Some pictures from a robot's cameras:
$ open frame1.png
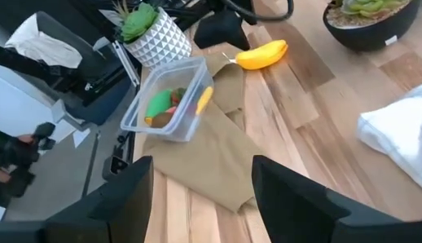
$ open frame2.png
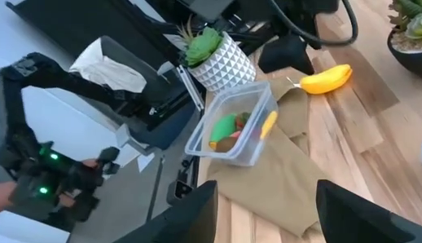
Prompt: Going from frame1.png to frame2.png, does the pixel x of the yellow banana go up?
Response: yes

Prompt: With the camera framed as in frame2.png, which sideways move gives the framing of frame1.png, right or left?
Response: right

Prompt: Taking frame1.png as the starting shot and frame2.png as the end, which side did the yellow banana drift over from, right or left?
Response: left

